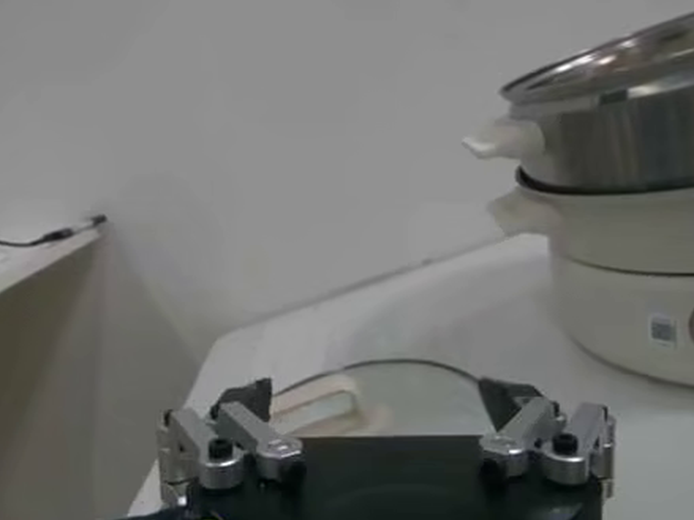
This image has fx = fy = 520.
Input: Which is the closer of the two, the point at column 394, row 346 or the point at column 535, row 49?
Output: The point at column 394, row 346.
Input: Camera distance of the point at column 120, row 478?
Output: Approx. 33.7 inches.
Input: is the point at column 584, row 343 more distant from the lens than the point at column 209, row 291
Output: No.
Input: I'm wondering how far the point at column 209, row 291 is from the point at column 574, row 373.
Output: Approx. 20.5 inches.
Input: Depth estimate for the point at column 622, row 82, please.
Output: Approx. 11.3 inches.
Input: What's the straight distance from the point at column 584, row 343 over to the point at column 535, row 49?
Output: Approx. 16.6 inches.
